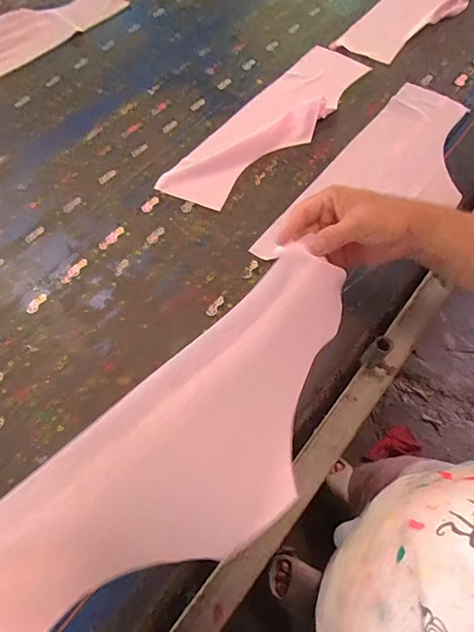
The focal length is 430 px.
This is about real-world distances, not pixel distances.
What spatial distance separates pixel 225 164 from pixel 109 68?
36.0cm

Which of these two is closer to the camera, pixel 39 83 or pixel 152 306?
pixel 152 306

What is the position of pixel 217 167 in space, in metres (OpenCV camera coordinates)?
(-0.032, -0.245, 0.703)

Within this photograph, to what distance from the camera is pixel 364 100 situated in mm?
770

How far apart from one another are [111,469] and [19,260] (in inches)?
15.34

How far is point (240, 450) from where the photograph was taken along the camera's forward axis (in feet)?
1.399

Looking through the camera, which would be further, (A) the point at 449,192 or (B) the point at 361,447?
(B) the point at 361,447

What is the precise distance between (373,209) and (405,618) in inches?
13.73

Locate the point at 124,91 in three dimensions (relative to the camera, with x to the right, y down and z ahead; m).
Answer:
(-0.213, -0.425, 0.805)

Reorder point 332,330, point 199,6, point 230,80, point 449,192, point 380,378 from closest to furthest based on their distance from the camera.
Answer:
point 332,330 → point 380,378 → point 449,192 → point 230,80 → point 199,6

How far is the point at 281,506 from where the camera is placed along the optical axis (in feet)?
1.391

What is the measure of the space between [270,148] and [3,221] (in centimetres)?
45.2

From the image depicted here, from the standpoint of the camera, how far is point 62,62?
86.3 cm

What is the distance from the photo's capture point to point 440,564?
0.306 metres

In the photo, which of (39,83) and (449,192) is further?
(39,83)

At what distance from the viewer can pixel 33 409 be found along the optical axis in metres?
0.527

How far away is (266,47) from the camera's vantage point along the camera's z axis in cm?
86.2

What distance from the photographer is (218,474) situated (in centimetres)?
41.9

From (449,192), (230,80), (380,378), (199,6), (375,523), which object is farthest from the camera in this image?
(199,6)

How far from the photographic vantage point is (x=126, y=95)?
2.624ft

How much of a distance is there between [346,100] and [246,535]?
0.713m

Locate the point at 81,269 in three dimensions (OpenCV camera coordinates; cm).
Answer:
(-22.8, -6.7, 62.1)

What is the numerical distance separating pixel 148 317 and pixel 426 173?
1.685 feet
